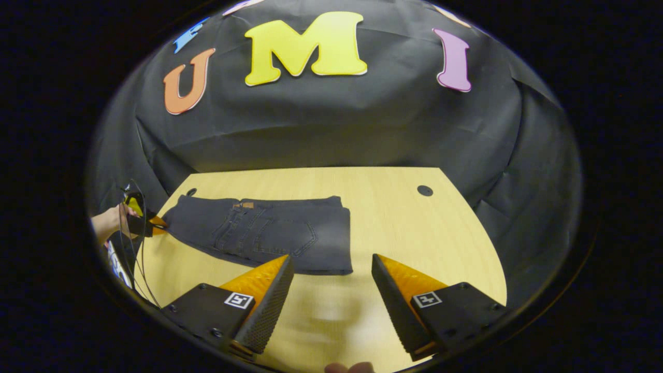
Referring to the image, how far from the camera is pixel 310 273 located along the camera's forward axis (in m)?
0.297

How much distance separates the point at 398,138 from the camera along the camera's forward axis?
505 millimetres

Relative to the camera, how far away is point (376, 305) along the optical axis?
232 millimetres

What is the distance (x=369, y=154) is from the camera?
563 millimetres

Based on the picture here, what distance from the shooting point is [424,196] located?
470 millimetres

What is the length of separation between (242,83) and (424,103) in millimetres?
587

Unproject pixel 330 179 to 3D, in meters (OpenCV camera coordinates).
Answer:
(-0.006, -0.042, 0.554)

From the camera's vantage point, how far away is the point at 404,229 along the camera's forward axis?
1.244 feet

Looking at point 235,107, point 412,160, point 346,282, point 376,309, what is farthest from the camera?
point 412,160

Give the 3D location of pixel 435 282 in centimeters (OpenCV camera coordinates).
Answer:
(7.2, 7.2, 8.2)

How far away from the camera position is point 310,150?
1.818ft

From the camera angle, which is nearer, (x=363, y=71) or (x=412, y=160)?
(x=363, y=71)

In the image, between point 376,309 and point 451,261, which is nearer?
point 376,309

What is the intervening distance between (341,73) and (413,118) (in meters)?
0.269

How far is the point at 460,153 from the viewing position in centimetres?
52.3

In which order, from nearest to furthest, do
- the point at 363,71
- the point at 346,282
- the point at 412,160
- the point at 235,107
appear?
the point at 346,282 < the point at 363,71 < the point at 235,107 < the point at 412,160

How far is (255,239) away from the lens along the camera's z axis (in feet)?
1.011

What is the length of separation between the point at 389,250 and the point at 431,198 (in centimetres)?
25.5

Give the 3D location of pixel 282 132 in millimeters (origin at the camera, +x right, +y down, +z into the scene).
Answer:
(-165, -216, 497)

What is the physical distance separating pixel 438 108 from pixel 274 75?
526 mm

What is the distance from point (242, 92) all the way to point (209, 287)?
23.00 inches

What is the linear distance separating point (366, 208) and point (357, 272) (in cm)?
20.3
